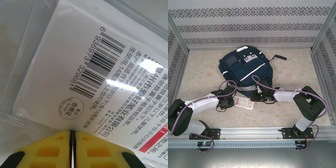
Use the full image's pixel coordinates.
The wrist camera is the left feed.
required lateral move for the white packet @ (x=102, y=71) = right
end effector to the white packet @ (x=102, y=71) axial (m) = 0.009
